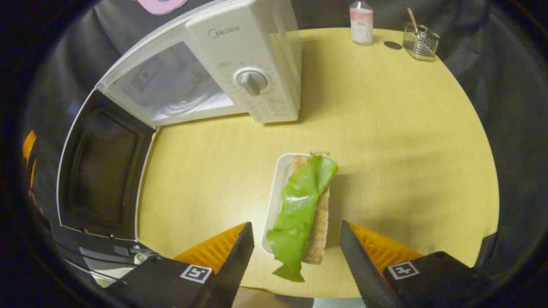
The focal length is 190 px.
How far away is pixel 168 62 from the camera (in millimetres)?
398

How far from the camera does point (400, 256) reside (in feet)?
0.238

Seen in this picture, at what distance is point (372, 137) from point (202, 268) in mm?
297

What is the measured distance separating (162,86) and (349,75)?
509 millimetres

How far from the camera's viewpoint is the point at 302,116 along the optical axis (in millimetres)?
324

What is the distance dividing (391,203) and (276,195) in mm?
170

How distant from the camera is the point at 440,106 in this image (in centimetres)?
23.5

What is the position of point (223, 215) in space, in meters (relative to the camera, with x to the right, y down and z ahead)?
(-0.091, 0.122, 0.292)

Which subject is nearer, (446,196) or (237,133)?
(446,196)

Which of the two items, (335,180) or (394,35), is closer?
(335,180)

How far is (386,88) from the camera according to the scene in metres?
0.292

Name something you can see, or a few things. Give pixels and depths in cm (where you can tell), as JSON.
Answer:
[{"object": "white tray", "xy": [278, 194]}, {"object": "wire holder", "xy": [421, 40]}, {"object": "small bottle", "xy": [362, 19]}, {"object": "food", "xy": [302, 208], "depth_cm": 13.5}, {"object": "worktop", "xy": [401, 132], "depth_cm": 25.0}]

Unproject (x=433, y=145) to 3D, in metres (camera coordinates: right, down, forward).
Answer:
(0.270, -0.017, 0.220)

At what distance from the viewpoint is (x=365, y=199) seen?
231 millimetres

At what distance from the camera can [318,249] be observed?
0.418 feet

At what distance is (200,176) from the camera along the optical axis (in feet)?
1.119

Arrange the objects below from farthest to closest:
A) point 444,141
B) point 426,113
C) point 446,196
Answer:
point 426,113 > point 444,141 > point 446,196

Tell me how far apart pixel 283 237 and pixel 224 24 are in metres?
0.229
